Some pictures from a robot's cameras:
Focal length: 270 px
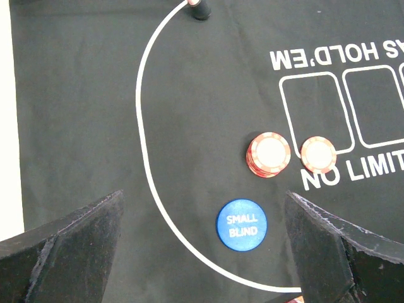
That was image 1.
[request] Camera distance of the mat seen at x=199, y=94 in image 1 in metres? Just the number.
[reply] 0.281
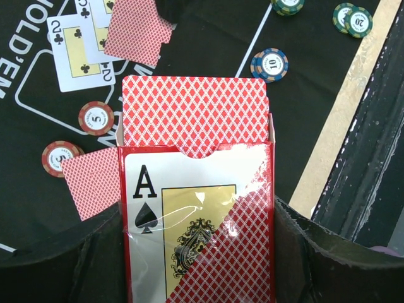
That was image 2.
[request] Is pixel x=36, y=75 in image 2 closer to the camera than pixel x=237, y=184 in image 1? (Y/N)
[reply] N
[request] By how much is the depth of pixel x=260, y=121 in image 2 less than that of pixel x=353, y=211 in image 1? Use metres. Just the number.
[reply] 0.152
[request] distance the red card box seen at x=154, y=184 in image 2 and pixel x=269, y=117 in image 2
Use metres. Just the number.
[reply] 0.058
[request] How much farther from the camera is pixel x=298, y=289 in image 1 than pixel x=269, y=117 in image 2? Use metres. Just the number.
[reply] 0.130
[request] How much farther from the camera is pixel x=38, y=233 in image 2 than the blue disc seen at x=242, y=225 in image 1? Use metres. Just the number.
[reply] 0.063
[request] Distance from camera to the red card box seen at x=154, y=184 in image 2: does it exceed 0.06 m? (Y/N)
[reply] Y
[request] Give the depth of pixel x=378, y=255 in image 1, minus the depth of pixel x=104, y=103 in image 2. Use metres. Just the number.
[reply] -0.258
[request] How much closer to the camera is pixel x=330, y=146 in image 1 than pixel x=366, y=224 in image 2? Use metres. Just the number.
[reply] 0.061
